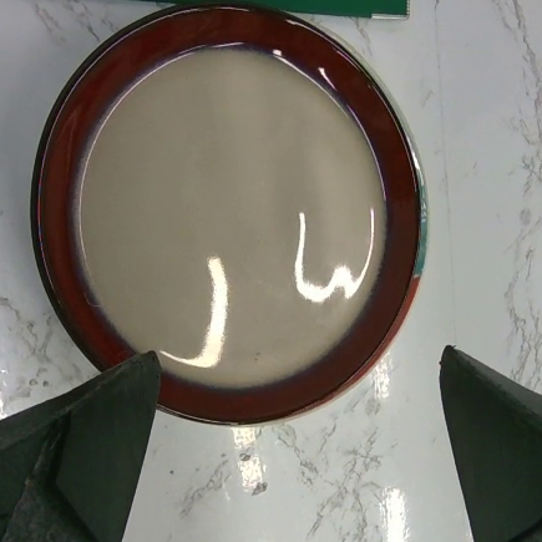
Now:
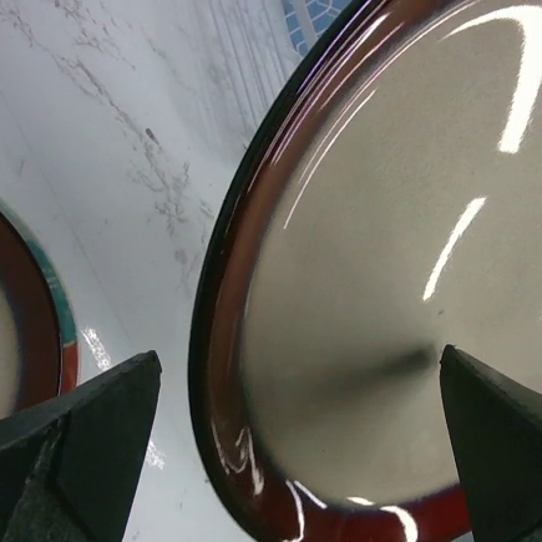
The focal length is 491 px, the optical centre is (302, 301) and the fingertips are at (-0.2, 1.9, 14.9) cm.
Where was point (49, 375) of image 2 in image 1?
[395, 298]
